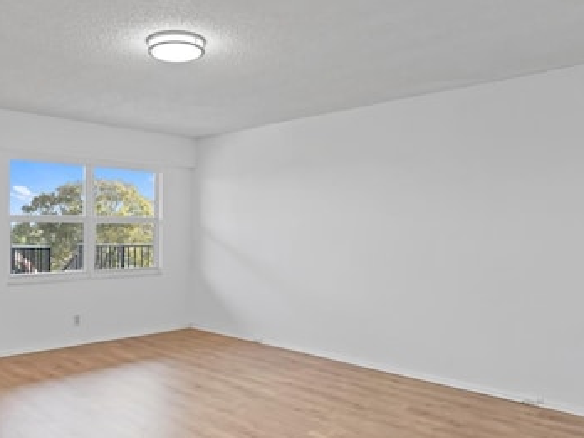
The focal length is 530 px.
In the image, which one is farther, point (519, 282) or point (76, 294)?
point (76, 294)

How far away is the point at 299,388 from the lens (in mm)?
4415

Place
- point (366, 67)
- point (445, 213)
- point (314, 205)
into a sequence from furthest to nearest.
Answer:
point (314, 205) → point (445, 213) → point (366, 67)

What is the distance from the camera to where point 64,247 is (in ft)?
18.9

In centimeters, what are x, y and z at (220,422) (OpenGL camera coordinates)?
(-49, -137, -357)

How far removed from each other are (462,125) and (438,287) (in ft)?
4.59

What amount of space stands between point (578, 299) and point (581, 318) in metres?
0.13

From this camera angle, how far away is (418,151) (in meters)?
4.99

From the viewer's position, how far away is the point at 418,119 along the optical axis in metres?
4.99

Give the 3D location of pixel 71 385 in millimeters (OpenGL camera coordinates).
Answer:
(-1827, -1375, -4224)

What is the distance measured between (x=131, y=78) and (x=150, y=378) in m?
2.53

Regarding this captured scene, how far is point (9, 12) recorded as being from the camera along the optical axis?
2736mm

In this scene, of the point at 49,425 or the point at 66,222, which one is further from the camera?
the point at 66,222

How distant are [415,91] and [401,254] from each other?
4.76 ft

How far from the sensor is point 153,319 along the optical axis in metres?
6.56

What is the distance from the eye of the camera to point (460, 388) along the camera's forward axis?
15.2 ft

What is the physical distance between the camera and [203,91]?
4558 mm

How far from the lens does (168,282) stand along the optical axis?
266 inches

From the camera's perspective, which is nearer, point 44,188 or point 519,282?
point 519,282

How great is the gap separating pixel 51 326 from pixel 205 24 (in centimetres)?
396

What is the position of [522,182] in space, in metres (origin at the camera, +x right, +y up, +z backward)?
(1.76, 0.29, -4.41)

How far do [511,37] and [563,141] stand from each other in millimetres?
1091

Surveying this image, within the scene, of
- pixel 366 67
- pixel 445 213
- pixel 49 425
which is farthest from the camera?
pixel 445 213
